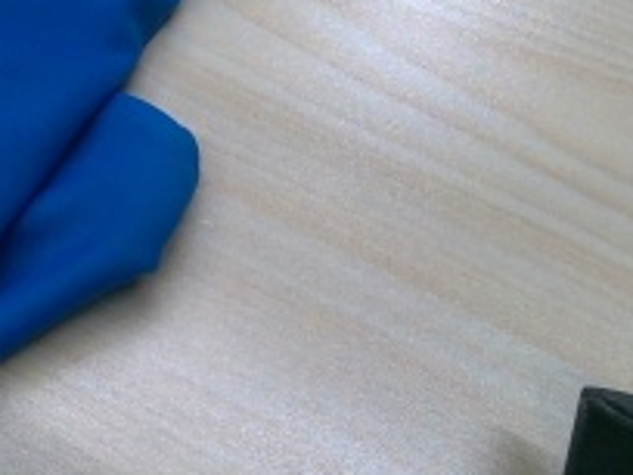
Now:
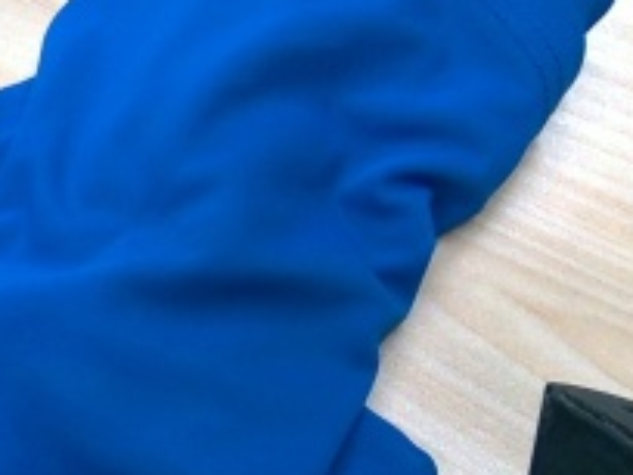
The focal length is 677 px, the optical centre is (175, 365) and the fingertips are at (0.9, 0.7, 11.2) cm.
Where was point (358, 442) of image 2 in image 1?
[104, 120]
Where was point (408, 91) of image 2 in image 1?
out of view
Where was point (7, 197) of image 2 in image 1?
out of view
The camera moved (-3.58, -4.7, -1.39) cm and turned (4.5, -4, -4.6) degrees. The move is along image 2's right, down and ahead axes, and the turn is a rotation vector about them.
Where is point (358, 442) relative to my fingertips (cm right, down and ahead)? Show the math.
Same point in image 1: (104, 120)
Lens distortion: small
With the camera's turn undone = (104, 120) rotated by (-4.5, 4, 4.6) degrees = (170, 177)
Parallax in y = 177 - 442 = -265 px
Pixels from centre = 177 - 365 = -188 px
Depth = (focal length × move down - pixels from centre × move ahead) / parallax = (677 × (-4.7) - (-188) × (-1.39)) / (-265) = (-3181.9 - 261.32) / (-265) = -3443.22 / (-265) = 13.0 cm
Right of the camera = (x - centre x) × depth / focal length = (358 - 175) × 13.0 / 677 = 3.5 cm
Down from the camera = (y - centre y) × depth / focal length = (442 - 365) × 13.0 / 677 = 1.5 cm
Offset = (right, down, depth) - fingertips = (3.5, 1.5, 13.0) - (0.9, 0.7, 11.2) = (2.6, 0.8, 1.8) cm
Between the fingers? maybe
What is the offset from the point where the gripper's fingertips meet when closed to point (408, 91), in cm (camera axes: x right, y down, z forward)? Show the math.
Same point in image 1: out of view, so can't triangulate
Estimated depth ≈ 15.0 cm
Right of the camera = (x - centre x) × depth / focal length = (408 - 175) × 15.0 / 677 = 5.2 cm
Down from the camera = (y - centre y) × depth / focal length = (91 - 365) × 15.0 / 677 = -6.1 cm
Offset = (right, down, depth) - fingertips = (5.2, -6.1, 15.0) - (0.9, 0.7, 11.2) = (4.3, -6.8, 3.8) cm
Between the fingers? no
